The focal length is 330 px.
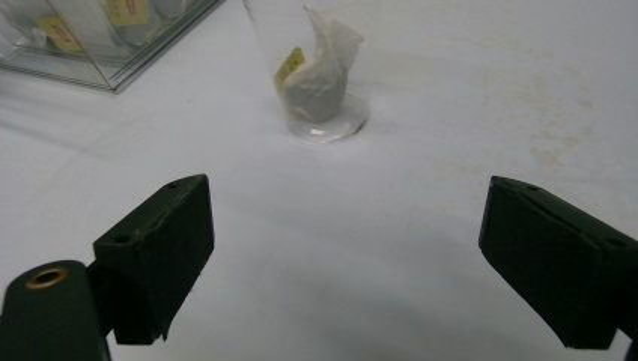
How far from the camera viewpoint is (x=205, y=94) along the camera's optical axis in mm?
221

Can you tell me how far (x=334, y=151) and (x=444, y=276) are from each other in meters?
0.082

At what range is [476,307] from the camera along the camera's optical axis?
0.121 metres

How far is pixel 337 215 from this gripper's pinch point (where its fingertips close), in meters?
0.040

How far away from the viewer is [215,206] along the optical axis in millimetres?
163

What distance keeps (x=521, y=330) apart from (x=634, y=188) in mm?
88

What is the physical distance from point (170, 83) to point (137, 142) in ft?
0.188

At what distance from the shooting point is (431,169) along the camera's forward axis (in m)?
0.161

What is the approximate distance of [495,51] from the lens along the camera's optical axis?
213 mm

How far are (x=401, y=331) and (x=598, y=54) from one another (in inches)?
8.31

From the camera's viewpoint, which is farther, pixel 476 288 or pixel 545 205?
pixel 476 288

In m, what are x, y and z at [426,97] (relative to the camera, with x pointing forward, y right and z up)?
(0.194, 0.064, 0.049)

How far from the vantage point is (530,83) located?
0.628ft

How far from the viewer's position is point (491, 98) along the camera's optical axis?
0.613 ft

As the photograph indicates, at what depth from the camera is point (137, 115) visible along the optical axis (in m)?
0.215

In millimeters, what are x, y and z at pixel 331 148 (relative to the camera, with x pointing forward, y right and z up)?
(177, 7, 17)

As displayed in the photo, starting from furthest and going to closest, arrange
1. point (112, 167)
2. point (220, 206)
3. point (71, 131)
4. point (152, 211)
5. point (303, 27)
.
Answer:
point (71, 131) → point (112, 167) → point (220, 206) → point (303, 27) → point (152, 211)

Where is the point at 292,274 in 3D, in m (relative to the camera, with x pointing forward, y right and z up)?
(0.137, -0.011, -0.040)

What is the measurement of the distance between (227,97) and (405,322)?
6.72 inches

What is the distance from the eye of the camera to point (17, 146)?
8.25 inches

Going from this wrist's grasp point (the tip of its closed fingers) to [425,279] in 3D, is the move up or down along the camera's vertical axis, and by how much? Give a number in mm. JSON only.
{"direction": "down", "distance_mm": 33}

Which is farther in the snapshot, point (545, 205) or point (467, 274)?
point (467, 274)

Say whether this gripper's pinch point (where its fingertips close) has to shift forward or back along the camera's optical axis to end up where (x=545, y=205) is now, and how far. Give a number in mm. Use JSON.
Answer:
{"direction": "back", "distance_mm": 39}

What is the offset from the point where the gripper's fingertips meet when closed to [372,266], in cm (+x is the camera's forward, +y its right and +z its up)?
(2.3, 1.3, -2.9)

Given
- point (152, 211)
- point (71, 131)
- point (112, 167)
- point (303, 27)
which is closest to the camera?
point (152, 211)

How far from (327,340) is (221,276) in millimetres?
52

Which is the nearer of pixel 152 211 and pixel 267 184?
pixel 152 211
